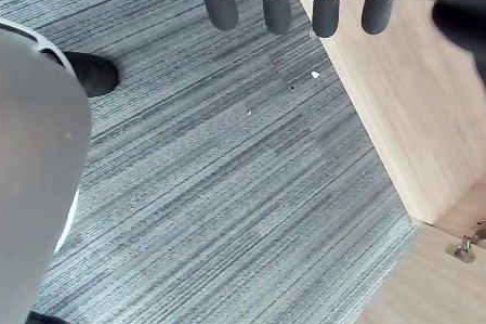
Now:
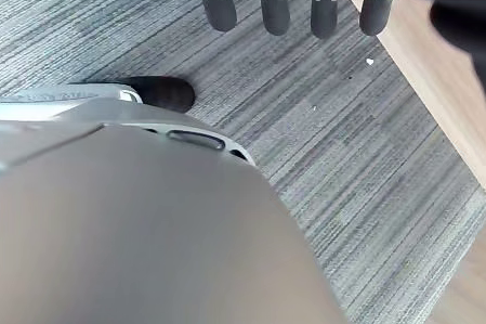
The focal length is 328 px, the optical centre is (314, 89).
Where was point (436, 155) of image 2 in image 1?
[368, 177]
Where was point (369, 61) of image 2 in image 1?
[315, 74]
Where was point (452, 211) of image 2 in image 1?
[375, 235]
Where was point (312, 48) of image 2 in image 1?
[257, 51]
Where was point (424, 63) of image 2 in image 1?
[367, 84]
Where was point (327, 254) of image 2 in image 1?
[238, 264]
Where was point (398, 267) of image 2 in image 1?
[312, 285]
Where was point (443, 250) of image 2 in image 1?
[360, 273]
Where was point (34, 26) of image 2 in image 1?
out of view
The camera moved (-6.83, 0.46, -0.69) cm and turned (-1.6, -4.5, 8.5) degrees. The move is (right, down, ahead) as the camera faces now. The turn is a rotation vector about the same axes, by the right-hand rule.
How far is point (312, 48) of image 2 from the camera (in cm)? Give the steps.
Same point in image 1: (257, 51)
Lens distortion: small
Without the rotation = (257, 51) rotated by (1.6, 4.5, -8.5) degrees = (277, 49)
Parallax in x = 277 - 312 = -35 px
Pixels from centre = 277 - 314 = -37 px
Depth = (focal length × move right - pixels from centre × move ahead) / parallax = (328 × (-6.83) - (-37) × (-0.69)) / (-35) = (-2240.24 - 25.53) / (-35) = -2265.77 / (-35) = 64.7 cm
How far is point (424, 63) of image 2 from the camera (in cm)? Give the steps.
Same point in image 1: (367, 84)
Lens distortion: small
Without the rotation = (367, 84) rotated by (1.6, 4.5, -8.5) degrees = (392, 65)
Parallax in x = 392 - 424 = -32 px
Pixels from centre = 392 - 314 = 78 px
Depth = (focal length × move right - pixels from centre × move ahead) / parallax = (328 × (-6.83) - 78 × (-0.69)) / (-32) = (-2240.24 - (-53.82)) / (-32) = -2186.42 / (-32) = 68.3 cm
